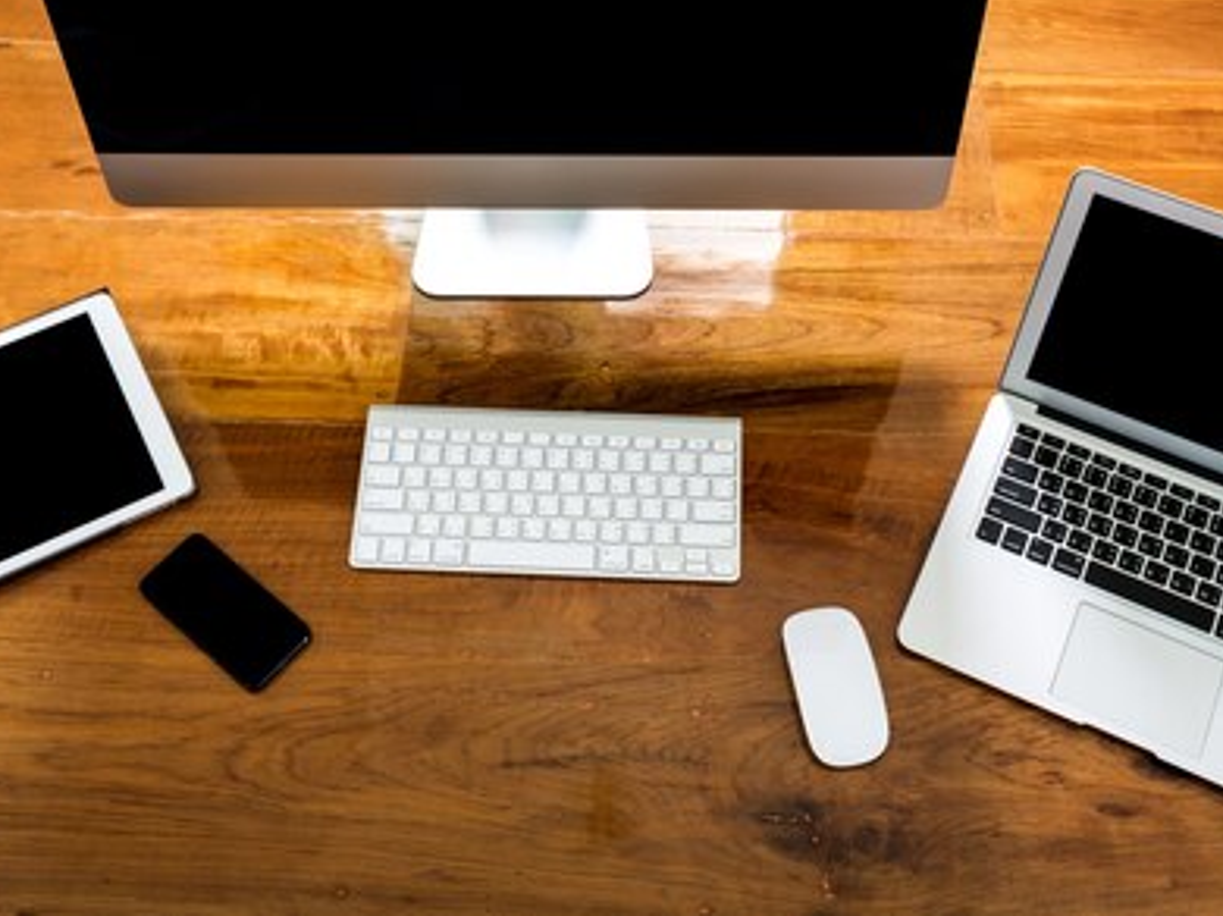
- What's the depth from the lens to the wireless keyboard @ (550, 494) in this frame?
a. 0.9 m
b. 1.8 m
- b
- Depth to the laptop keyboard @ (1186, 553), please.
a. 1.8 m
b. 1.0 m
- a
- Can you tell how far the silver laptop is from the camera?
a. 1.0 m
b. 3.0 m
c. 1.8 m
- c
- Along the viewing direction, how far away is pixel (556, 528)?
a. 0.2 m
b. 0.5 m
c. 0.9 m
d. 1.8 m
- d
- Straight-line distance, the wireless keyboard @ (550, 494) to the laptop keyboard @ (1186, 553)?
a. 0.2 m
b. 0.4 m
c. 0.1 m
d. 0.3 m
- b
